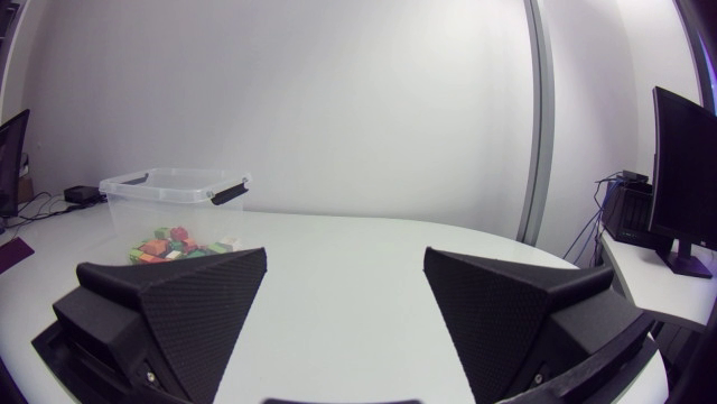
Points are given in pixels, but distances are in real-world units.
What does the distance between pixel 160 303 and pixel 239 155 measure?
2.666ft

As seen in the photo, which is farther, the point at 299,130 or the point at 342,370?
the point at 299,130

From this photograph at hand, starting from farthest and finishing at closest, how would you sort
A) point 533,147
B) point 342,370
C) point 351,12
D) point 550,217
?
point 550,217
point 351,12
point 533,147
point 342,370

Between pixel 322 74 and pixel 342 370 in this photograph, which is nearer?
pixel 342 370

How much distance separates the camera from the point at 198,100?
2.407ft

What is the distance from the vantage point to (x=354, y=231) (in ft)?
2.22

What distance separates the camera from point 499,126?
0.77 m

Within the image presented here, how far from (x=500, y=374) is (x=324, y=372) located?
0.25 metres

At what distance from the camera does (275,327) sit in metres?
0.30

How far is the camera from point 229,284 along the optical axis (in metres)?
0.07

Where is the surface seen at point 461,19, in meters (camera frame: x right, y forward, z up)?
(0.395, 0.685, 0.594)

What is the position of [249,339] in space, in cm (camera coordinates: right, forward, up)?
(-12.7, 26.9, -19.3)

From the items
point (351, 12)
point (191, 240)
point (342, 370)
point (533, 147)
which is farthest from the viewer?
point (351, 12)

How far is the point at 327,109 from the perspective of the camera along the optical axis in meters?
0.76

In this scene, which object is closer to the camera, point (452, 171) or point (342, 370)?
point (342, 370)

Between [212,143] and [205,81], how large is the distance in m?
0.22

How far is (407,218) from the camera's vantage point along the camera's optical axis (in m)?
0.83

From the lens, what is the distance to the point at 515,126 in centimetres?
76.8

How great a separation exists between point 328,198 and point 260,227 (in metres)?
0.24

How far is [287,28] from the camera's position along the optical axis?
0.69 m

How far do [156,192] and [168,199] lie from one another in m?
0.03

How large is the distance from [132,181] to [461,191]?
94.6 centimetres

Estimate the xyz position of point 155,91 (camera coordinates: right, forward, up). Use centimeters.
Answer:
(-73.8, 71.5, 37.3)
